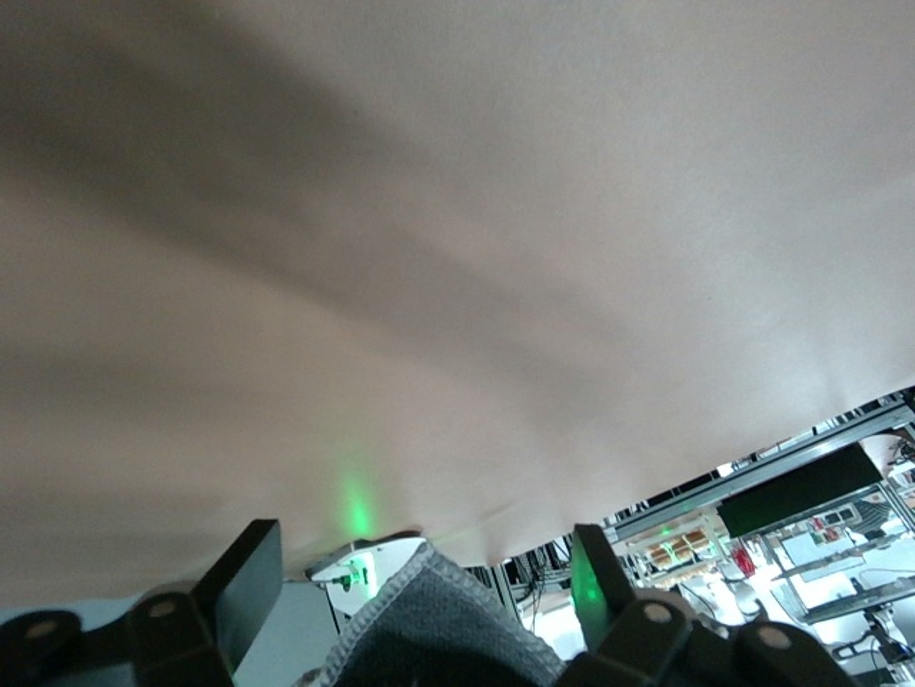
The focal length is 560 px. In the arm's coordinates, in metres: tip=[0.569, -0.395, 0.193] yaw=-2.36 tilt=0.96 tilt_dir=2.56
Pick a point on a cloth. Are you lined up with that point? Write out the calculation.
Cloth: pixel (433, 629)
Where the gripper would land if lowered straight down: (427, 559)
Error right in the picture ~ -0.004 m
Error up in the picture ~ -0.006 m
Picture right, in the arm's axes = (cos(yaw), sin(yaw)) = (cos(-2.36), sin(-2.36)) = (-0.710, -0.704)
Picture up, in the arm's axes = (-sin(yaw), cos(yaw)) = (0.704, -0.710)
Move = error right * picture right + error up * picture up = -0.004 * (-0.710, -0.704) + (-0.006) * (0.704, -0.710) = (-0.001, 0.007) m
New position = tip + move = (0.569, -0.395) + (-0.001, 0.007) = (0.568, -0.388) m
Length of the move = sqrt((-0.001)**2 + 0.007**2) = 0.007 m
Lined up (within 0.02 m)? 0.007 < 0.02, so yes
